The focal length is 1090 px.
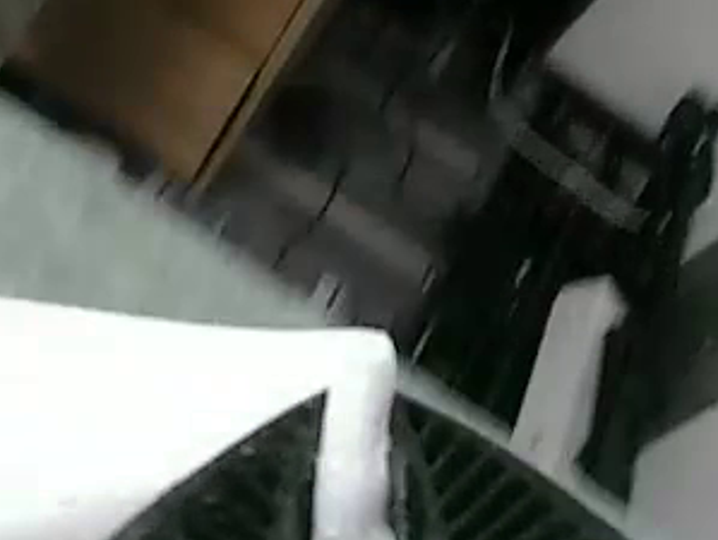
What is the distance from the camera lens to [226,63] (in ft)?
3.60

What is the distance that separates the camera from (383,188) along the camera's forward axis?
1.25 metres

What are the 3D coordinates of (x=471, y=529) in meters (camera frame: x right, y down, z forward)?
(0.011, 0.025, 0.104)

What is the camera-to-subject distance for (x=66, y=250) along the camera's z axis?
34.7cm

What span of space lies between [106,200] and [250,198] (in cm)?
80.4

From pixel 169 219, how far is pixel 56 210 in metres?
0.04

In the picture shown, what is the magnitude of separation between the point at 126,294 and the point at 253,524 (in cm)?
25.1

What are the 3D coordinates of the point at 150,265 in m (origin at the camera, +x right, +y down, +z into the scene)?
(-0.067, -0.002, 0.357)

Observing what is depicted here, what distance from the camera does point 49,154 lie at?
363 mm

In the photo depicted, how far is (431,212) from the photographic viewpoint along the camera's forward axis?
1255 millimetres

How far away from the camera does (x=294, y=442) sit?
11.9cm

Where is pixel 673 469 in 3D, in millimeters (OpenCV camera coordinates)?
(259, 165, 885)

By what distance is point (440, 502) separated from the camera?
0.11 metres

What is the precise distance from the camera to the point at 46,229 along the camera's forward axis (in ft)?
1.14

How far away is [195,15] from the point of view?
3.480 feet
